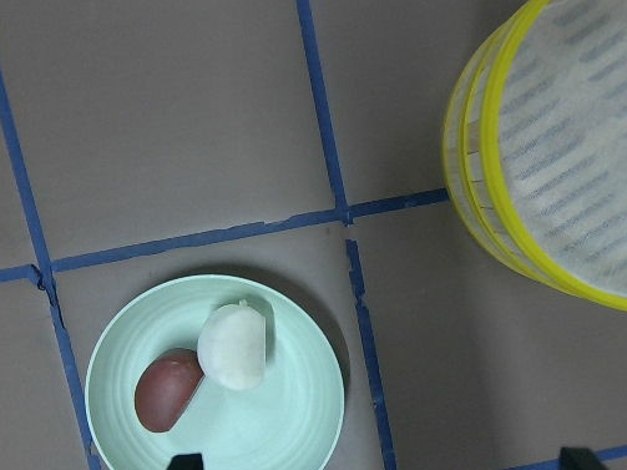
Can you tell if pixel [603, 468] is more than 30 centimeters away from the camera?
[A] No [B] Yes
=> [A]
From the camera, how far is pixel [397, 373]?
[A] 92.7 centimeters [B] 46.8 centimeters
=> [B]
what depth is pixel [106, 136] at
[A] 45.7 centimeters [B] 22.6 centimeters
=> [A]
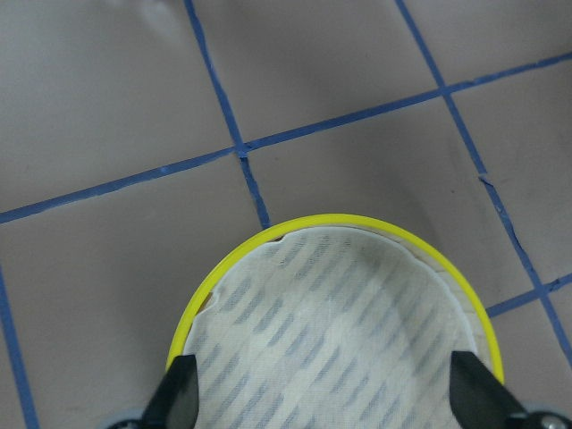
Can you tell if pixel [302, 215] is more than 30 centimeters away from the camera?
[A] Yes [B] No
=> [A]
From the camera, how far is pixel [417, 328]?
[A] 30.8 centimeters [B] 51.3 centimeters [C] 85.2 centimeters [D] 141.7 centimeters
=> [A]
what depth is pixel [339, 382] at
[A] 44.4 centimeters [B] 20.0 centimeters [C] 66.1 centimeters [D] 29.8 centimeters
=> [D]
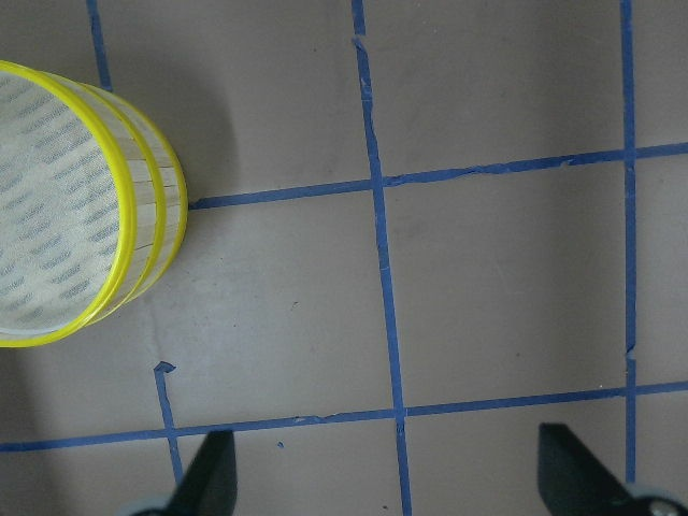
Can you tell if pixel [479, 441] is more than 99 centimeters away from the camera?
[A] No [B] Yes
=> [A]
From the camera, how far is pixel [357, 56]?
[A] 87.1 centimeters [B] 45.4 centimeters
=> [B]
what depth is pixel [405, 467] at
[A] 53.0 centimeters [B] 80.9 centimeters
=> [A]
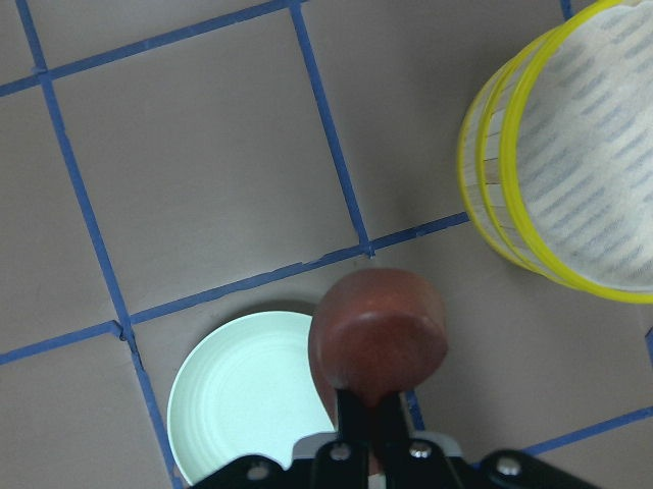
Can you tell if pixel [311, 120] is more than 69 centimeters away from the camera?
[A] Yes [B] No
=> [B]
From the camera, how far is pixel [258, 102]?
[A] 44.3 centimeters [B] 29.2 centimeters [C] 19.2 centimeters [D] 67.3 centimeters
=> [A]
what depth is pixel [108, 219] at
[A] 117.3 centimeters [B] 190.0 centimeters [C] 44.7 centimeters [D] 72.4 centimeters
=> [C]
